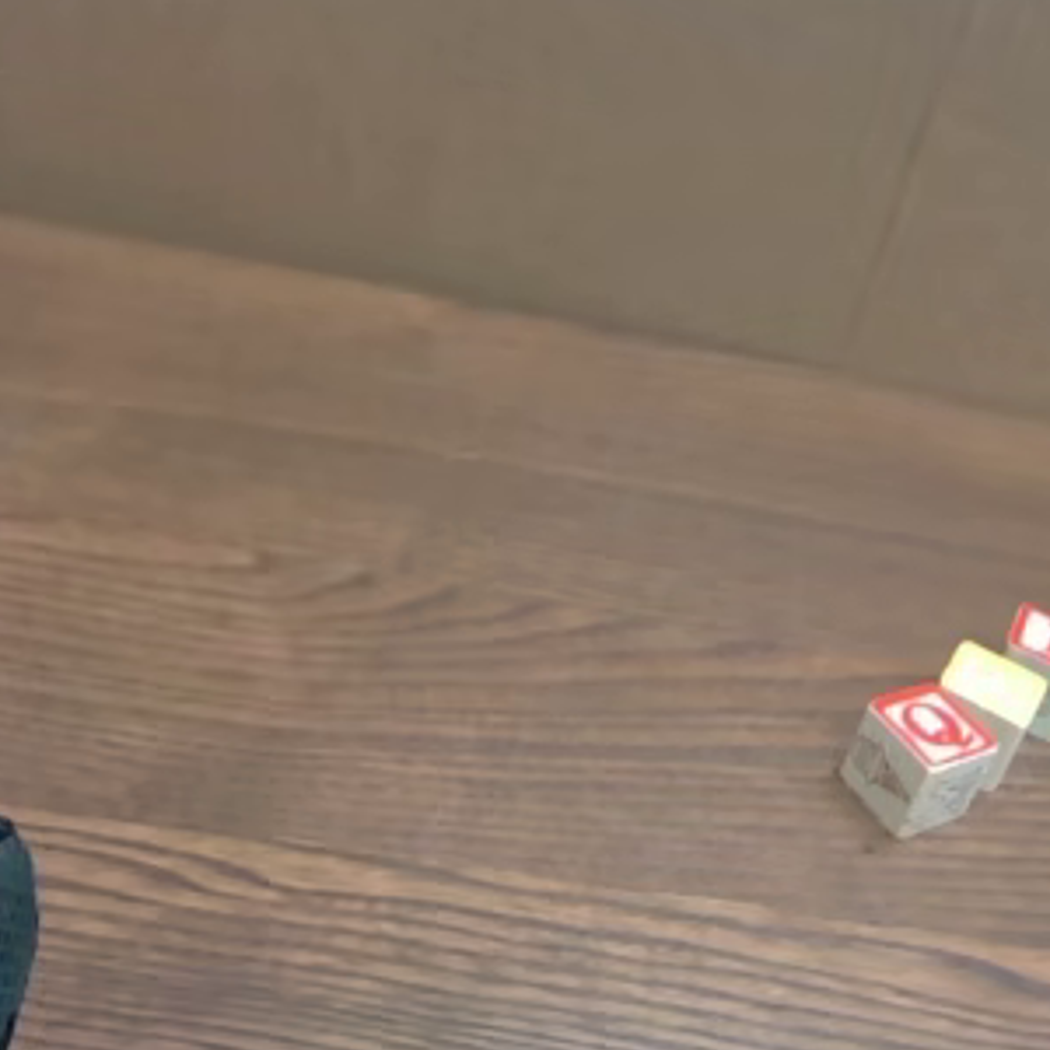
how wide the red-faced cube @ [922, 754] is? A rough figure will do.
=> 42 mm
